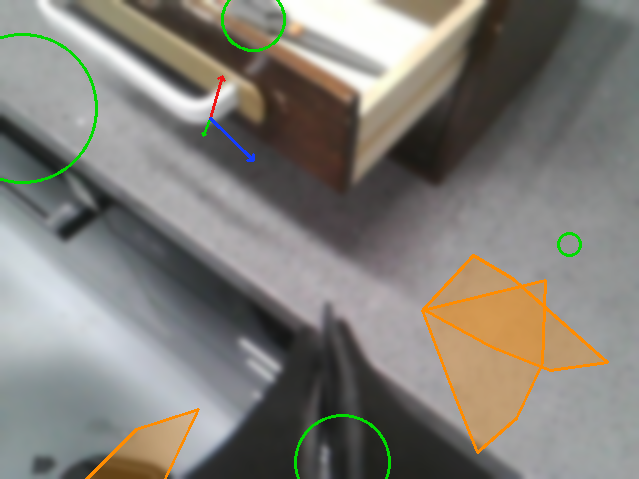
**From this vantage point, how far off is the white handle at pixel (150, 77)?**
28.6 cm

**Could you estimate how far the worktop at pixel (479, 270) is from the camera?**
39.9 cm

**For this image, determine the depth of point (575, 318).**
37.8 cm

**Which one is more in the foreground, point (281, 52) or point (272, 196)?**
point (281, 52)

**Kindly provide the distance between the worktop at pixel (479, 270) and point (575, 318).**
7.7 cm

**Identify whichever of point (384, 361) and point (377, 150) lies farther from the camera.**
point (384, 361)

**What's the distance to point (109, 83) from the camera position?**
50.4 cm

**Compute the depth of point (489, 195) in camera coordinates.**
44.1 cm

